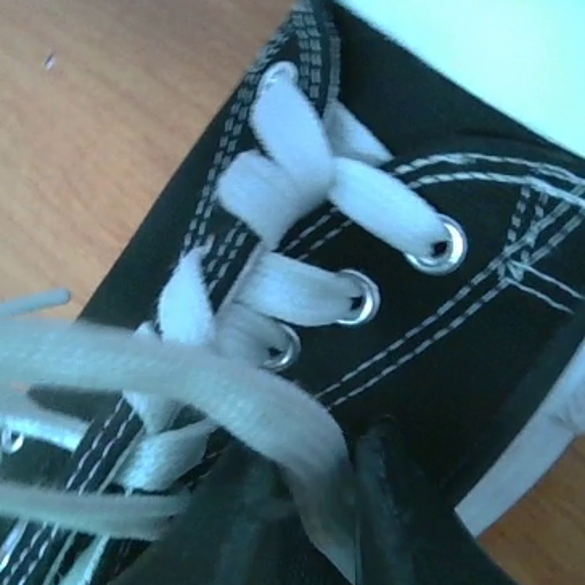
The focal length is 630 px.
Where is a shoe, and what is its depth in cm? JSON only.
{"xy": [434, 222], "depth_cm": 9.6}
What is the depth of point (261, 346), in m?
0.10
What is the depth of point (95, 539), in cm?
8.7
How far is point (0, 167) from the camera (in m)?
0.20
